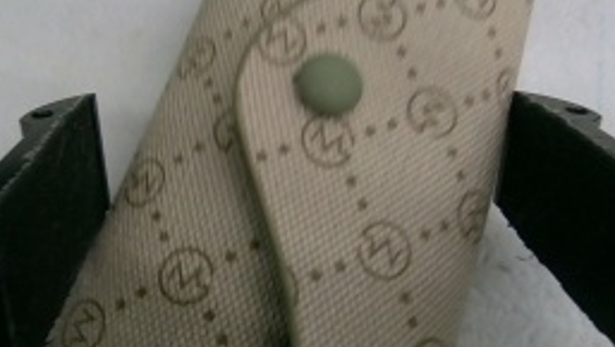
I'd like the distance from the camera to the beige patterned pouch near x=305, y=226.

73 millimetres

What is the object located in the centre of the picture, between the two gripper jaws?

A patterned pouch with a flap

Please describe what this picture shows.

The picture shows a beige pouch with a repeating pattern of circled emblems and dots, fastened with a round green button, positioned between two black gripper jaws above a pale surface.

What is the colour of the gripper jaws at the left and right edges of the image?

The gripper jaws are black.

